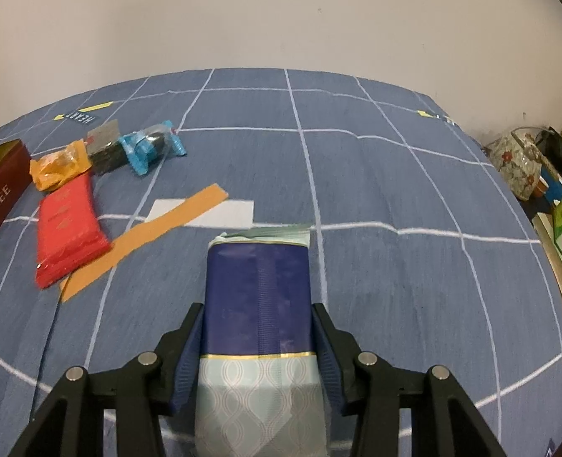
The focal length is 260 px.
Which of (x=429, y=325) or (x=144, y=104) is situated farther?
(x=144, y=104)

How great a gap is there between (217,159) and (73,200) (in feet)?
0.414

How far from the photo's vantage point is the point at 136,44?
0.327m

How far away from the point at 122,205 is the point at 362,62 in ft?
1.481

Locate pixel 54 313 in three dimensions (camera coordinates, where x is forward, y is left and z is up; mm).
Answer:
(105, 139, -51)

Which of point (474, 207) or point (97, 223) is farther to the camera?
point (474, 207)

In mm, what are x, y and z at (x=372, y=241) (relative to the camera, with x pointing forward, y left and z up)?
(161, -60, -8)

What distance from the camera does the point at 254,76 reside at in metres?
0.362

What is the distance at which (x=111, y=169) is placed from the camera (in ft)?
0.633

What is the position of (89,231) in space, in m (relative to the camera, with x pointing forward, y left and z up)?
(0.133, 0.125, 0.000)

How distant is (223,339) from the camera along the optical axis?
9.8 cm

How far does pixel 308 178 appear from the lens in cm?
19.7

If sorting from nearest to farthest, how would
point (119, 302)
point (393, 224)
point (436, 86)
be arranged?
point (119, 302) < point (393, 224) < point (436, 86)

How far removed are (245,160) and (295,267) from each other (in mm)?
119

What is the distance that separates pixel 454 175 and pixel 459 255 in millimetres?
118

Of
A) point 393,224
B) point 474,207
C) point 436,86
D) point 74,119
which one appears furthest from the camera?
point 436,86

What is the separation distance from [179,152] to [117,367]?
0.177 metres

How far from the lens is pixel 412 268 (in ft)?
0.493

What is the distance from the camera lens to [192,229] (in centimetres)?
15.7

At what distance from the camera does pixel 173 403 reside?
58 mm

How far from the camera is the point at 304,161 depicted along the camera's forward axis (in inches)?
8.32

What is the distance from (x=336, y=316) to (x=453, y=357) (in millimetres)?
81

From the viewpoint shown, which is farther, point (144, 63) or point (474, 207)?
point (144, 63)
